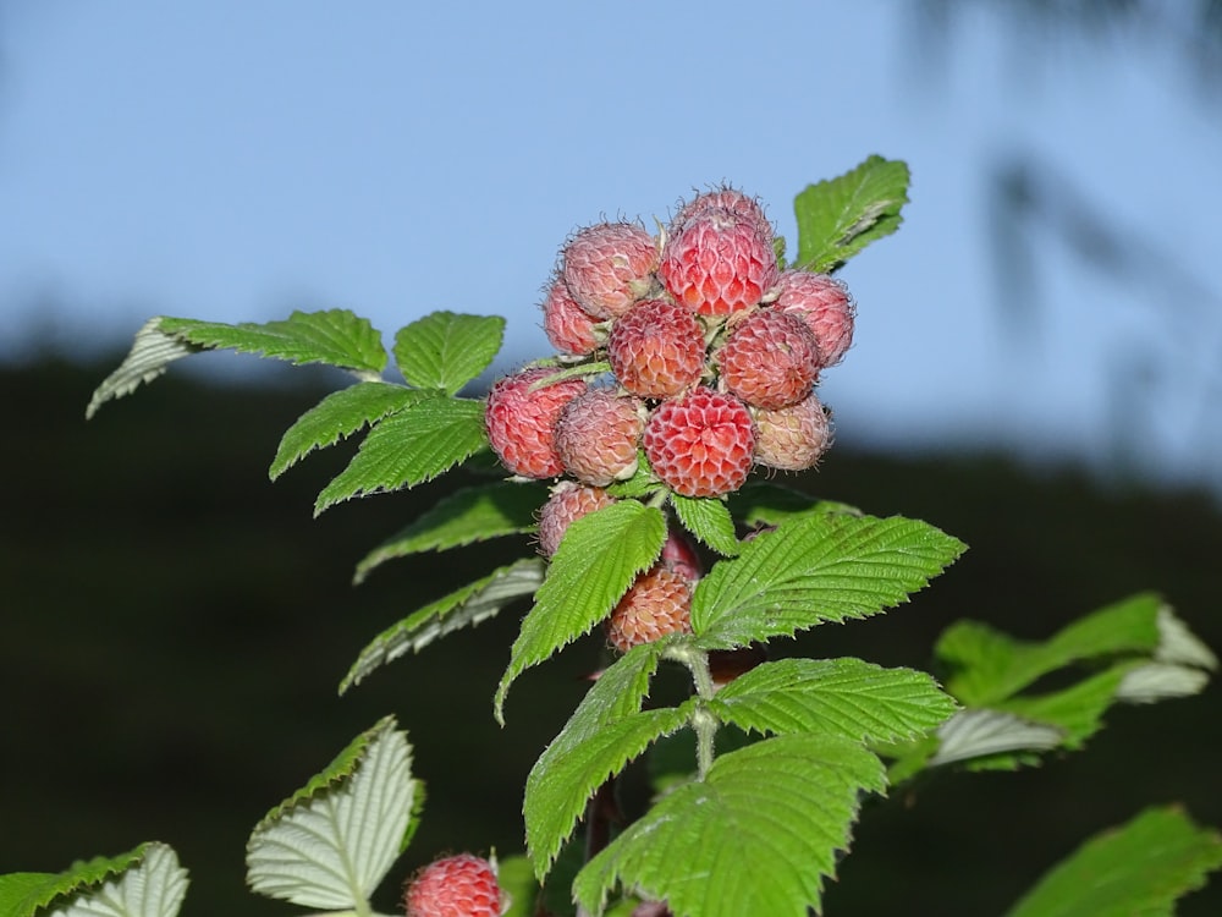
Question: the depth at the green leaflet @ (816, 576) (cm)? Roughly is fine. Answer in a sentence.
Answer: The camera is separated from the green leaflet @ (816, 576) by 28 centimeters.

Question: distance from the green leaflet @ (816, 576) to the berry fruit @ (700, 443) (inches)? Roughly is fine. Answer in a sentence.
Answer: The segment joining the green leaflet @ (816, 576) and the berry fruit @ (700, 443) has a length of 1 inch.

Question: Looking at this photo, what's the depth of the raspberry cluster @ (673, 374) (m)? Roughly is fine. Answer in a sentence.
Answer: The z-distance from the camera to the raspberry cluster @ (673, 374) is 0.27 meters.

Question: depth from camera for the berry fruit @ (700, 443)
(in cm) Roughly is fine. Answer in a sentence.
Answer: The camera sees the berry fruit @ (700, 443) at a depth of 27 centimeters.

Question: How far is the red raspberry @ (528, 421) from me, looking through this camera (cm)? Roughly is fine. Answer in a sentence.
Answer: The distance between the lens and the red raspberry @ (528, 421) is 28 centimeters.

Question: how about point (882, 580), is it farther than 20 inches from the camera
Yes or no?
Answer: No.

